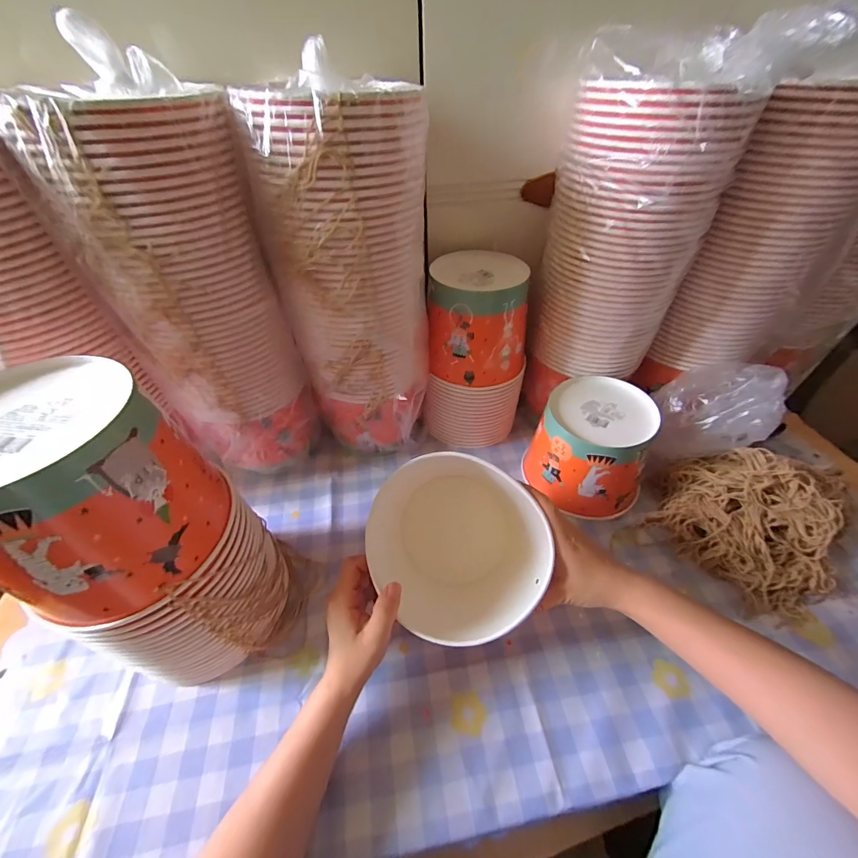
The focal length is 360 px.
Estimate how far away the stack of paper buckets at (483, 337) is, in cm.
54.8
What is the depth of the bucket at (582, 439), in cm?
49.8
